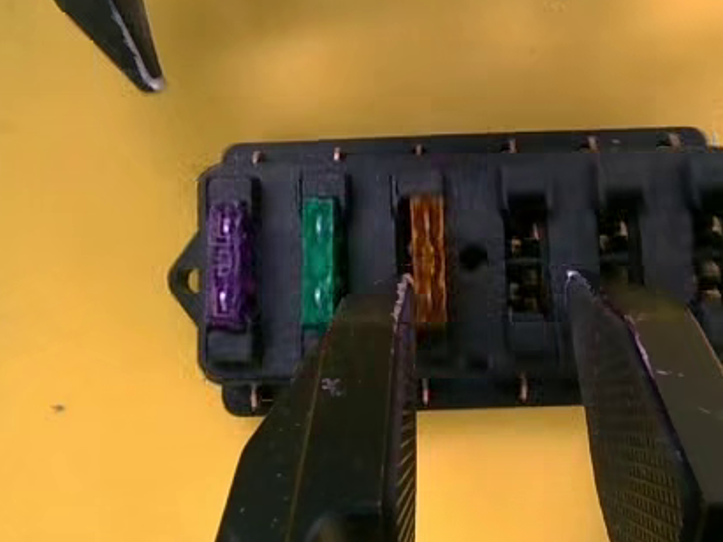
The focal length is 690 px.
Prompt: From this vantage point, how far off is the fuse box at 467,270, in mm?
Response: That's 109 mm.

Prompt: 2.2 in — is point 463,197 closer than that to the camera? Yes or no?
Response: No

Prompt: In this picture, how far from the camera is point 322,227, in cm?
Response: Close to 10.8 cm.

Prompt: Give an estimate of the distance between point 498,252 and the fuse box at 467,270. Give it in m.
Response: That's roughly 0.006 m.

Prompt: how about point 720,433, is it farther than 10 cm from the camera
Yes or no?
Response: No

